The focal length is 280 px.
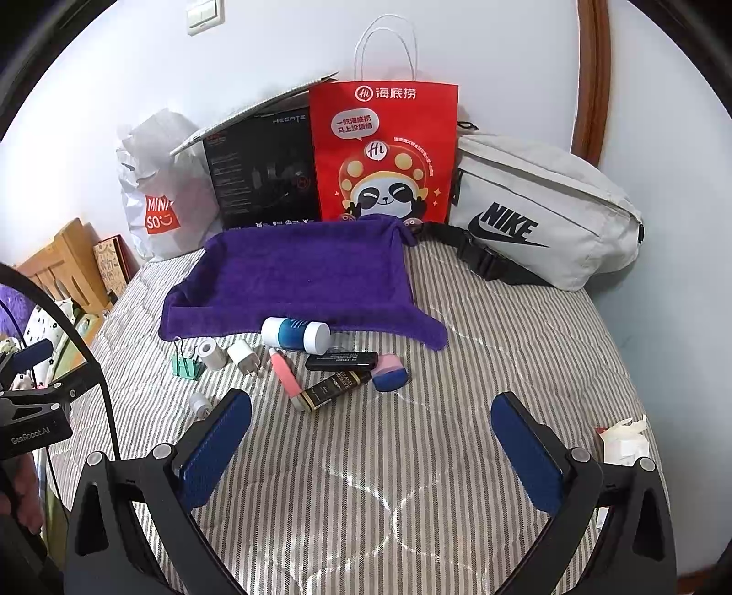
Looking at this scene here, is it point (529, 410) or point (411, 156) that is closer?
point (529, 410)

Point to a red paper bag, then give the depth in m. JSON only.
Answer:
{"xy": [384, 151], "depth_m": 0.398}

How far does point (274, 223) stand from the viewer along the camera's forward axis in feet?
1.670

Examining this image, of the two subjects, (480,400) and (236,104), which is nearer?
(480,400)

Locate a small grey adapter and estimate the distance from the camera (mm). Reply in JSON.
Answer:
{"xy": [199, 404], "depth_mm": 248}

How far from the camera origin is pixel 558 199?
12.55 inches

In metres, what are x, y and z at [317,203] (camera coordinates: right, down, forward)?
(-0.100, -0.196, 0.483)

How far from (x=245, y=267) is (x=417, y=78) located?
0.479 m

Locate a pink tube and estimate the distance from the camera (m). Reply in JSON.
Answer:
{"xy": [286, 372], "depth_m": 0.291}

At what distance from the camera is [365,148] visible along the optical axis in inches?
15.59

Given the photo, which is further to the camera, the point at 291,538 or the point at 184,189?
the point at 184,189

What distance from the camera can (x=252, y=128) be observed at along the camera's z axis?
14.63 inches

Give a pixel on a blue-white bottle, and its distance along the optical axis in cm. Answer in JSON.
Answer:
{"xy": [297, 334], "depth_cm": 29.8}

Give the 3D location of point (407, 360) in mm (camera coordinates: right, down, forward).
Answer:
(40, 56, 310)

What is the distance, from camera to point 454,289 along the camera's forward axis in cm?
39.4

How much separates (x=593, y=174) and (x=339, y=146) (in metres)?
0.390

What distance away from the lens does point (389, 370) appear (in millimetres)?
280

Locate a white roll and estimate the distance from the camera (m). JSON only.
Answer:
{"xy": [212, 354], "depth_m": 0.288}

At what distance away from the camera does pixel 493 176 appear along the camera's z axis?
377 mm

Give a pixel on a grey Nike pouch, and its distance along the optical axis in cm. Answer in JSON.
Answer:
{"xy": [544, 215], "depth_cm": 34.3}

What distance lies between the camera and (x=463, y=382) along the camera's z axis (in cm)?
28.6

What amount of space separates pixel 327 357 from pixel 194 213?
40.5 cm

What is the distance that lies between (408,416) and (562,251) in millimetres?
325
